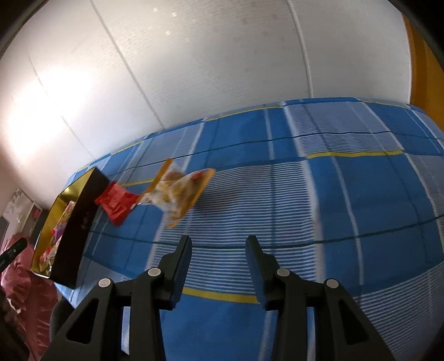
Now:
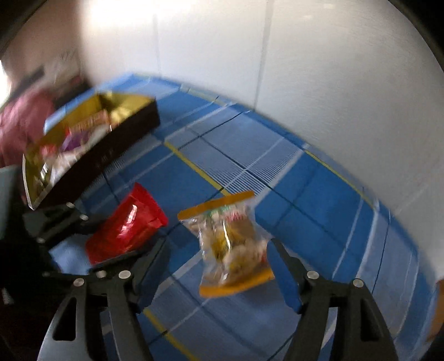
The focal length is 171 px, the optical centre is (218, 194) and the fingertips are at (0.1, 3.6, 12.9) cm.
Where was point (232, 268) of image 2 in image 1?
[177, 197]
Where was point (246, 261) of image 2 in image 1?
[183, 186]
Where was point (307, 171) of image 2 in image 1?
[212, 128]
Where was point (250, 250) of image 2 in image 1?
[181, 180]
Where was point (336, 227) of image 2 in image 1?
[252, 135]
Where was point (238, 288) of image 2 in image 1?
[191, 205]
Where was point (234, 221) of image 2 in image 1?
[167, 178]
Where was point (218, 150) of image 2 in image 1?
[150, 164]
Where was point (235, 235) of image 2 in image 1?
[169, 182]
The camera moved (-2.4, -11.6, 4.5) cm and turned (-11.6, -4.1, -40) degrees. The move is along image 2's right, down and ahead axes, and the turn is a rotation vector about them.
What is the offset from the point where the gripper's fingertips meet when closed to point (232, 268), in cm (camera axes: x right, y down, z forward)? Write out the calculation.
Same point in image 1: (177, 197)
Lens distortion: small
With the camera's turn undone = (177, 197) rotated by (11.6, 4.1, 40) degrees = (207, 141)
Shift in y = 141 − 268 = -127 px
Pixels from centre = 141 − 194 = -53 px
Depth = (focal length × move down − pixels from centre × move ahead) ÷ shift = (171 × (-11.6) − (-53) × 4.5) ÷ (-127) = (-1983.6 − (-238.5)) ÷ (-127) = -1745.1 ÷ (-127) = 13.7 cm
Right of the camera ≈ 1.2 cm
Down from the camera ≈ 6.4 cm
From the fingertips = (right, down, depth) − fingertips = (1.2, 6.4, 13.7) − (0.1, 3.6, 12.9) = (1.1, 2.8, 0.8) cm
Would the fingertips close on that exact spot? no
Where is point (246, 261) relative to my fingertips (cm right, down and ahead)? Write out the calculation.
Same point in image 1: (183, 186)
Lens distortion: small
With the camera's turn undone = (183, 186) rotated by (11.6, 4.1, 40) degrees = (219, 136)
Shift in y = 136 − 261 = -125 px
Pixels from centre = 136 − 194 = -58 px
Depth = (focal length × move down − pixels from centre × move ahead) ÷ shift = (171 × (-11.6) − (-58) × 4.5) ÷ (-125) = (-1983.6 − (-261)) ÷ (-125) = -1722.6 ÷ (-125) = 13.8 cm
Right of the camera ≈ 2.4 cm
Down from the camera ≈ 5.8 cm
From the fingertips = (right, down, depth) − fingertips = (2.4, 5.8, 13.8) − (0.1, 3.6, 12.9) = (2.3, 2.2, 0.9) cm
Would the fingertips close on that exact spot? no
